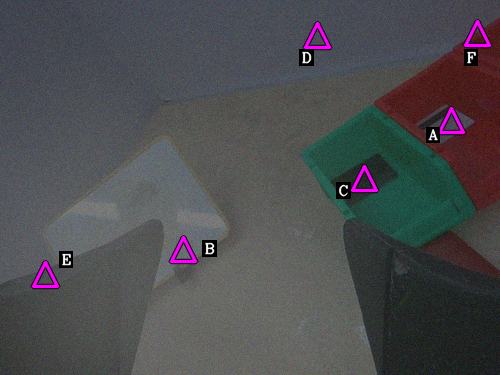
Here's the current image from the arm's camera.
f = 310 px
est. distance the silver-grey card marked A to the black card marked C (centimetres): 15
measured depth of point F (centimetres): 39
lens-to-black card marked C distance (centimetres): 45
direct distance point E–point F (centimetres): 52
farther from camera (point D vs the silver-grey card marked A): point D
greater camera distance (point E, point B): point B
